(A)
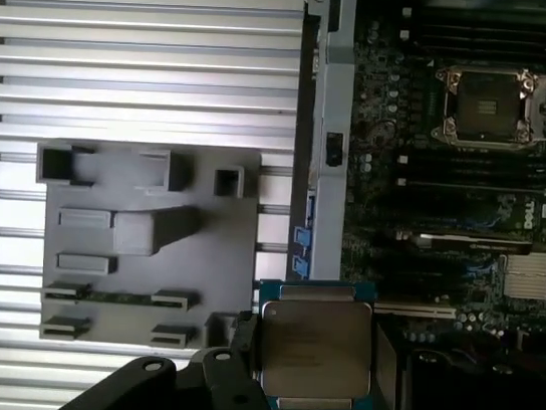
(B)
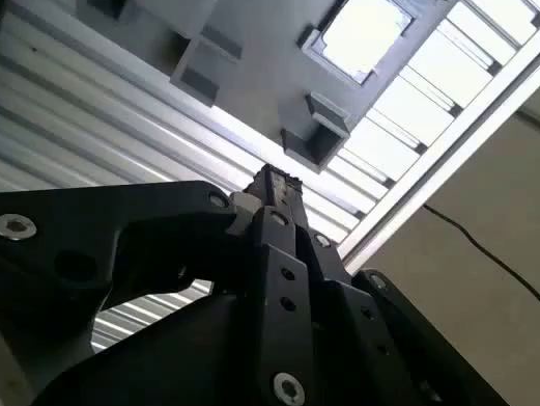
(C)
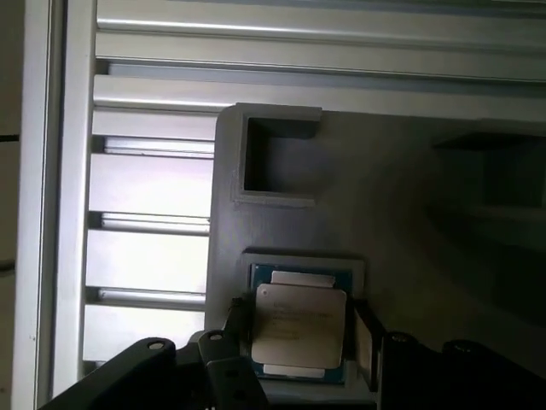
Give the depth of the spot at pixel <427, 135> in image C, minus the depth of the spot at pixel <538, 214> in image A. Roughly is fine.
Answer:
-207mm
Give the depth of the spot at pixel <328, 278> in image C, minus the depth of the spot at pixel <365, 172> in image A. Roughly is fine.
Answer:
-220mm
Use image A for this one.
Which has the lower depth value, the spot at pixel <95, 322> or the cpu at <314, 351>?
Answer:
the cpu at <314, 351>
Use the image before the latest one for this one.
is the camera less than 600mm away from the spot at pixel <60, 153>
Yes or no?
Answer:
yes
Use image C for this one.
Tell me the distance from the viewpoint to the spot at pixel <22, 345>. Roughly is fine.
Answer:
approx. 175mm
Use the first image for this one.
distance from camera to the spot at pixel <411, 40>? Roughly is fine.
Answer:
approx. 371mm
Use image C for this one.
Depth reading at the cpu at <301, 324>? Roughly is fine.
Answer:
approx. 157mm
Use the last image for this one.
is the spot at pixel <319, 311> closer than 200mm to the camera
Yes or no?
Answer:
yes
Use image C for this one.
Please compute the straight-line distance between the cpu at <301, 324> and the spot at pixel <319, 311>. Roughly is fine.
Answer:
approx. 10mm
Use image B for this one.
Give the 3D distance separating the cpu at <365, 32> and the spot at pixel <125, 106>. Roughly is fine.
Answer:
approx. 188mm
